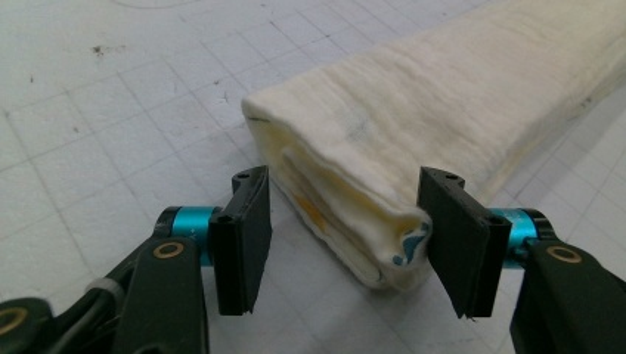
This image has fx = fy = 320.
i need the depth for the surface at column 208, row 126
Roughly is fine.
12 cm.
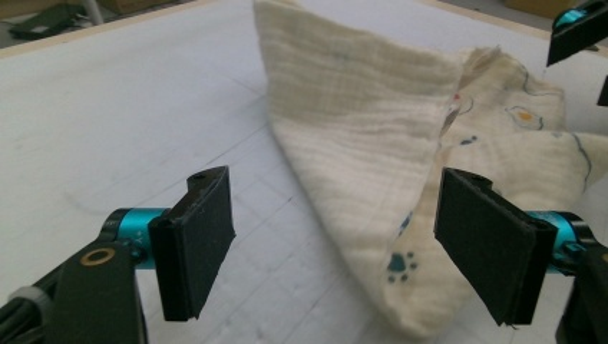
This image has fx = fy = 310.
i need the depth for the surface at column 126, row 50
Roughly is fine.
29 cm.
